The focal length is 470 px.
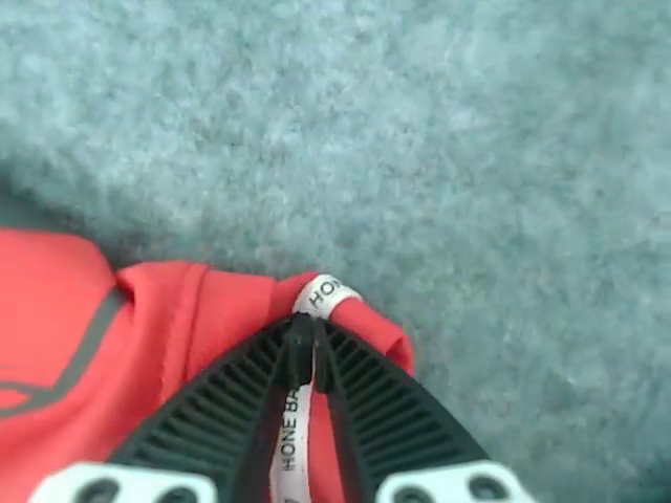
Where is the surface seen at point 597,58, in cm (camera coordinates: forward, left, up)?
(12.2, -6.5, 5.0)

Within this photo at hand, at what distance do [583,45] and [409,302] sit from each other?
80 mm

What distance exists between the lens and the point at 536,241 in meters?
0.128

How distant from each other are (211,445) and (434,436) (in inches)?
1.59

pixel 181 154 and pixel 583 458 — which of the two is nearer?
pixel 181 154

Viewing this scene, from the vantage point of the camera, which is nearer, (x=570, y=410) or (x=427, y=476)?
(x=427, y=476)

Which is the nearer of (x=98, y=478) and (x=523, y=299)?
(x=98, y=478)

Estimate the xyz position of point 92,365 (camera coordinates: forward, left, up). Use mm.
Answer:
(102, 55, -24)

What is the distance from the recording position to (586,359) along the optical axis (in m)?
0.135

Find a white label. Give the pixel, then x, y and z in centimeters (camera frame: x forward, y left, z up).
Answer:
[327, 297], at (12.0, 0.5, -1.1)

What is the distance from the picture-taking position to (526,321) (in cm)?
13.2

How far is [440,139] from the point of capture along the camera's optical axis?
0.122m

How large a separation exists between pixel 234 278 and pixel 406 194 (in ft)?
0.160

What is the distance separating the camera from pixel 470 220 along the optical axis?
126 mm

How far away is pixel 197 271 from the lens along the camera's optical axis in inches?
4.35

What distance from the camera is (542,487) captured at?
14.1 cm

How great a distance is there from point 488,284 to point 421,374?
31 mm

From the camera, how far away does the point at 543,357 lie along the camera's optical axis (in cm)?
13.4
